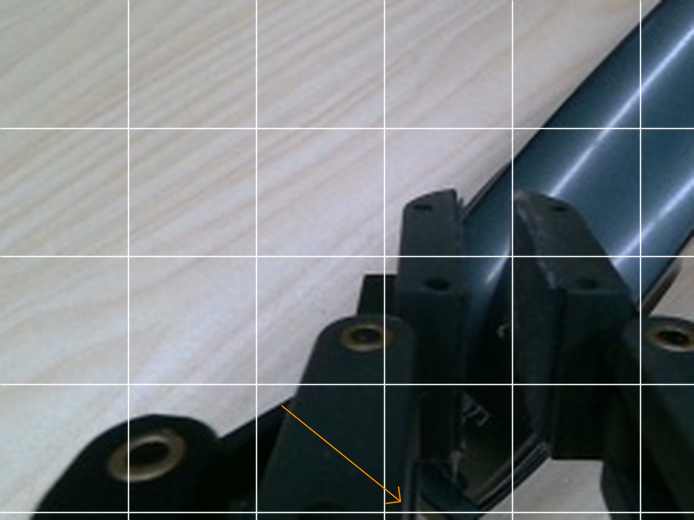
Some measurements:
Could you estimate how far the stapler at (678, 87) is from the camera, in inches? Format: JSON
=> {"value_in": 5.4}
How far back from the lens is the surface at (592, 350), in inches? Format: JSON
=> {"value_in": 2.9}
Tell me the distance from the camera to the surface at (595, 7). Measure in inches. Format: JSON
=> {"value_in": 9.2}
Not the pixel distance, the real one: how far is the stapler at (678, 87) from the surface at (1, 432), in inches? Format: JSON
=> {"value_in": 7.7}
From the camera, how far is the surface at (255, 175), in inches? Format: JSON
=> {"value_in": 8.2}
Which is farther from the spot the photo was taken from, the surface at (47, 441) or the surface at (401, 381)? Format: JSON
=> {"value": "surface at (47, 441)"}
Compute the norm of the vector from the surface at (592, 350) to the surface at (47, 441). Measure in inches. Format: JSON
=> {"value_in": 6.1}
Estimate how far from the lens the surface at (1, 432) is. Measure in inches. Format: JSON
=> {"value_in": 7.1}
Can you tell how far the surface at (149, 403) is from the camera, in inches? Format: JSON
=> {"value_in": 7.1}
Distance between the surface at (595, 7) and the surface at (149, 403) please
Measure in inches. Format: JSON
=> {"value_in": 8.4}
